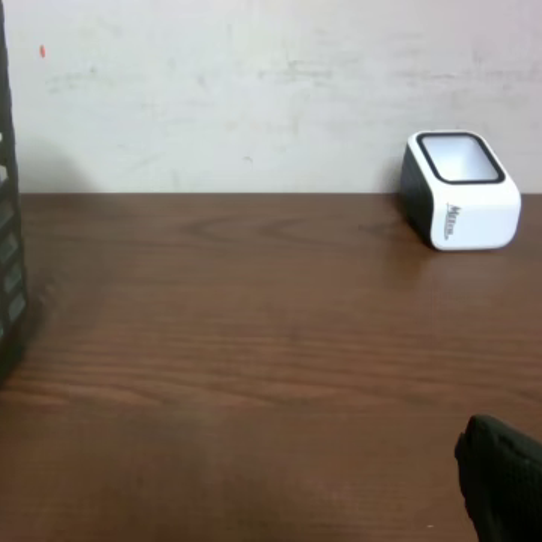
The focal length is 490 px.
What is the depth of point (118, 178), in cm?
62.4
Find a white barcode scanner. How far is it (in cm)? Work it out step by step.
Location: (459, 190)
Edge pixels: (401, 190), (518, 190)
Apparent size = 518 - 401 = 117 px
Actual size ≈ 11.6 cm
Depth = focal length · actual size / apparent size = 490 · 11.6 / 117 = 48.6 cm
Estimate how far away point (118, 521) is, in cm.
26.0
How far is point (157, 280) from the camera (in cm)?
45.7
